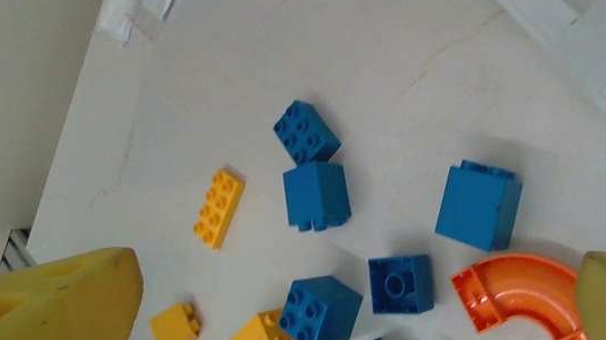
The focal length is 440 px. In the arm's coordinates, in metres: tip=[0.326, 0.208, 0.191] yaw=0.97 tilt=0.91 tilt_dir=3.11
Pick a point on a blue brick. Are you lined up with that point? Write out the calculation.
Blue brick: pixel (321, 309)
Where the gripper would land if it went straight down: (546, 248)
Offset right in the image: about -0.123 m
Offset up in the image: about -0.038 m
Image right, in the arm's axes = (cos(yaw), sin(yaw)) = (cos(0.97), sin(0.97)) = (0.565, 0.825)
Image up, in the arm's axes = (-sin(yaw), cos(yaw)) = (-0.825, 0.565)
Move = offset right * image right + offset up * image up = -0.123 * (0.565, 0.825) + (-0.038) * (-0.825, 0.565) = (-0.038, -0.123) m
Goal = tip + move = (0.326, 0.208) + (-0.038, -0.123) = (0.288, 0.085) m
Length of the move = sqrt((-0.038)^2 + (-0.123)^2) = 0.129 m
Lined up (within 0.02 m)? 0.129 >= 0.02, so no
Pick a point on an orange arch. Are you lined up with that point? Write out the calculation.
Orange arch: pixel (507, 286)
Where the gripper would land if it went straight down: (546, 248)
Offset right in the image: about -0.018 m
Offset up in the image: about -0.020 m
Image right, in the arm's axes = (cos(yaw), sin(yaw)) = (cos(0.97), sin(0.97)) = (0.565, 0.825)
Image up, in the arm's axes = (-sin(yaw), cos(yaw)) = (-0.825, 0.565)
Move = offset right * image right + offset up * image up = -0.018 * (0.565, 0.825) + (-0.020) * (-0.825, 0.565) = (0.006, -0.026) m
Goal = tip + move = (0.326, 0.208) + (0.006, -0.026) = (0.332, 0.182) m
Length of the move = sqrt(0.006^2 + (-0.026)^2) = 0.027 m
Lined up (within 0.02 m)? 0.027 >= 0.02, so no
